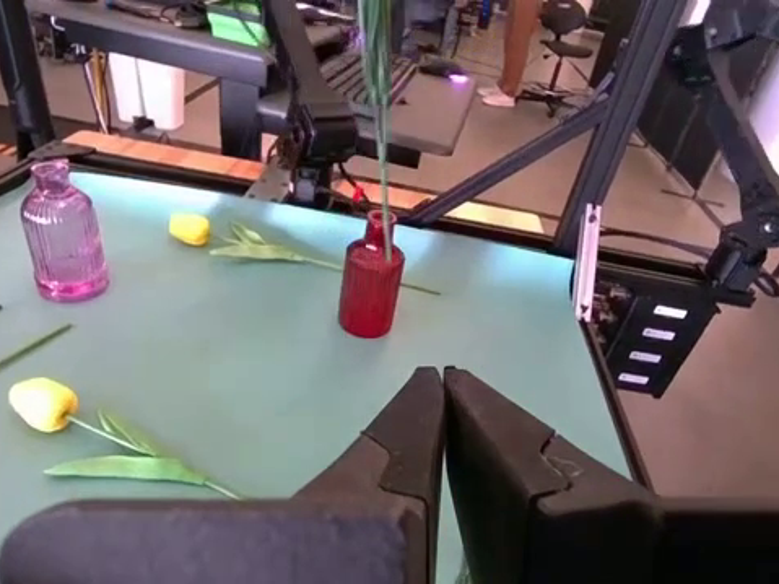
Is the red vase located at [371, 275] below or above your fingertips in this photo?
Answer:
above
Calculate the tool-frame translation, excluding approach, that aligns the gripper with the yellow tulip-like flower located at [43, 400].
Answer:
left: 26.8 cm and down: 14.5 cm
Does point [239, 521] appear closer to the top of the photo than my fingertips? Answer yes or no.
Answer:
no
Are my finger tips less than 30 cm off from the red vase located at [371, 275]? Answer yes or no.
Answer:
no
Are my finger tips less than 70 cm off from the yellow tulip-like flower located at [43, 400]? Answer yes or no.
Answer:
yes
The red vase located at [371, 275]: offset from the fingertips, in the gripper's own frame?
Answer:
left: 3.6 cm, down: 9.8 cm and forward: 38.8 cm
